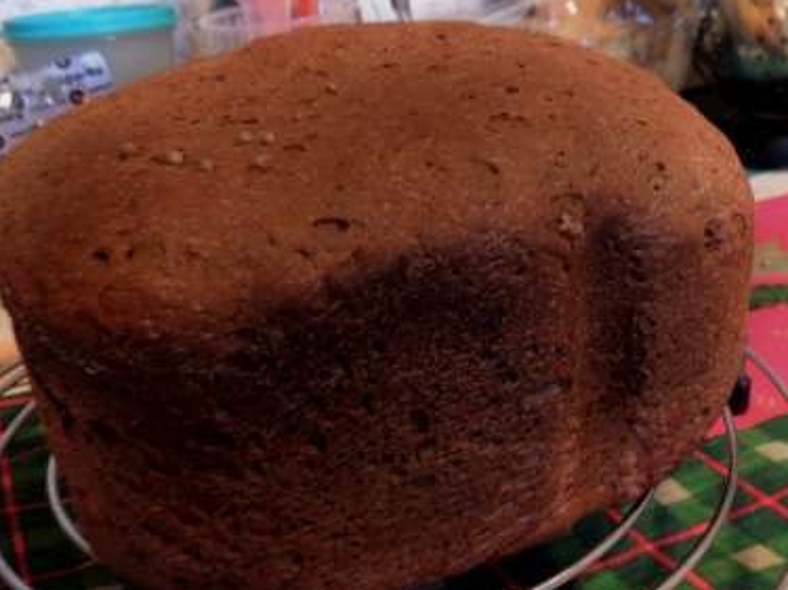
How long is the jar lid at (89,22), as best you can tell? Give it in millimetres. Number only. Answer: 110
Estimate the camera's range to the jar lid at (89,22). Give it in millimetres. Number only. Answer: 1000
